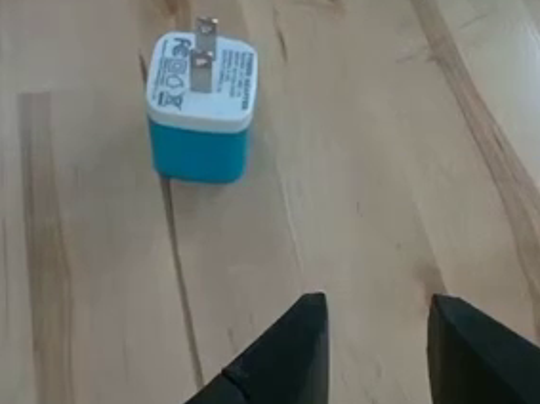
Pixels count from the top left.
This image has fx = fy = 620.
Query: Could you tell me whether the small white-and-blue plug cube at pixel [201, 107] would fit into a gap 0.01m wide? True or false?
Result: false
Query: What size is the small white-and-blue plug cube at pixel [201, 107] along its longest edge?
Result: The estimated length of the small white-and-blue plug cube at pixel [201, 107] is 0.053m.
